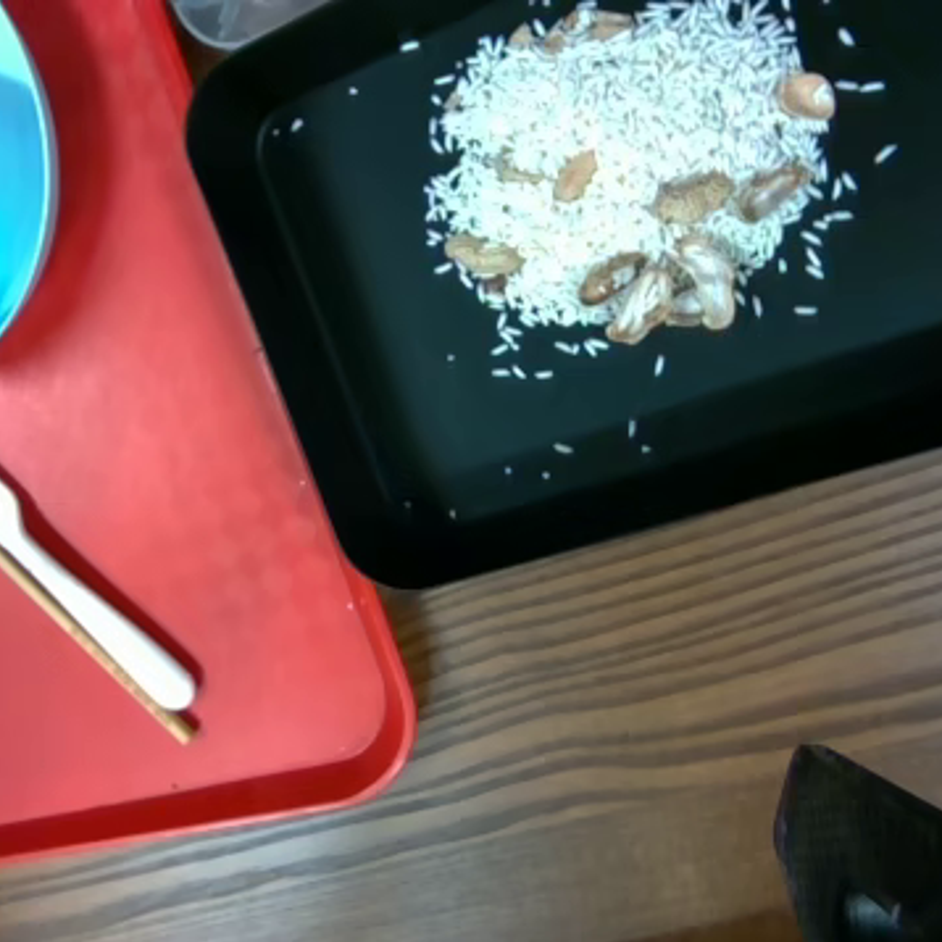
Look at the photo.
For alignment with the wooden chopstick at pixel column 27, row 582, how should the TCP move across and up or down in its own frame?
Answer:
Go 15.1 centimetres left and 12.9 centimetres down.
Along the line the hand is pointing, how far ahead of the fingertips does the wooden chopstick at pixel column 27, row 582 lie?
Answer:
Something like 24.7 centimetres.
